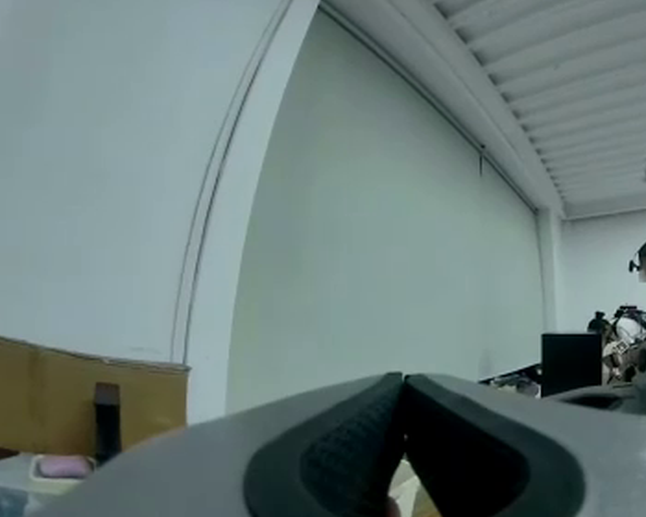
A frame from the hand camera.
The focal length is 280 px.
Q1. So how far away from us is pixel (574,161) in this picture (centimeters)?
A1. 233.2

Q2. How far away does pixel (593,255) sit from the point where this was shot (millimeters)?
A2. 2942

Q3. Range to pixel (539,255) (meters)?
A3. 3.000

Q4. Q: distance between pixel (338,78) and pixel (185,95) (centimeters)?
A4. 83.1

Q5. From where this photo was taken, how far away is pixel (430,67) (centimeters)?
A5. 148.6

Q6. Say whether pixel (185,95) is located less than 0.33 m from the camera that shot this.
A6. no

